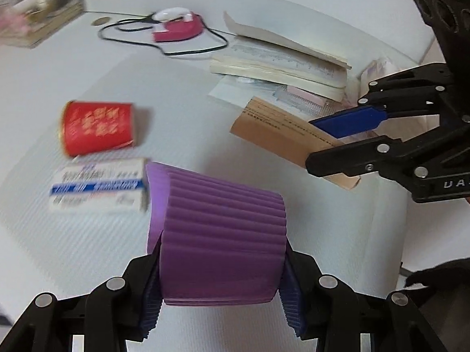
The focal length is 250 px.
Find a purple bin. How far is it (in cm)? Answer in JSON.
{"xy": [225, 234], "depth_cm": 8.9}
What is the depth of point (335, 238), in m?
0.239
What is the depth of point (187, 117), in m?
0.310
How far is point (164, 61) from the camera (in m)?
0.371
